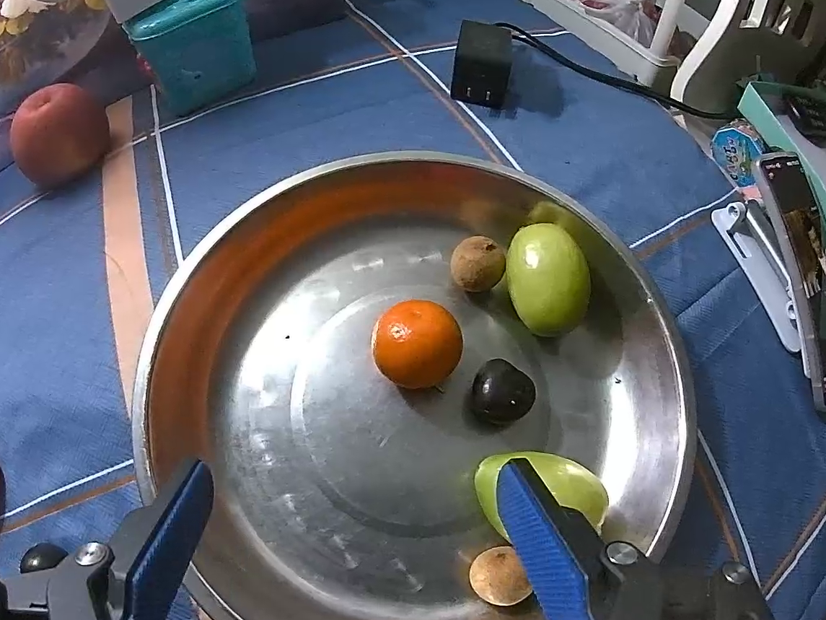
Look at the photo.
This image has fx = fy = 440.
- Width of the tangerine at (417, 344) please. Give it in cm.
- Probably around 3.7 cm.
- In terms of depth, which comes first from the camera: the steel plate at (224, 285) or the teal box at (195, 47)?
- That's the steel plate.
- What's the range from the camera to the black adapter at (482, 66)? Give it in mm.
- Estimated at 237 mm.
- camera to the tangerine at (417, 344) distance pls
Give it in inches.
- Looks like 6.6 in.
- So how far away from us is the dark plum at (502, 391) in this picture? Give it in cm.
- Approximately 17.0 cm.
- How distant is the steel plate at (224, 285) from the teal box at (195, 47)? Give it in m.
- My estimate is 0.188 m.
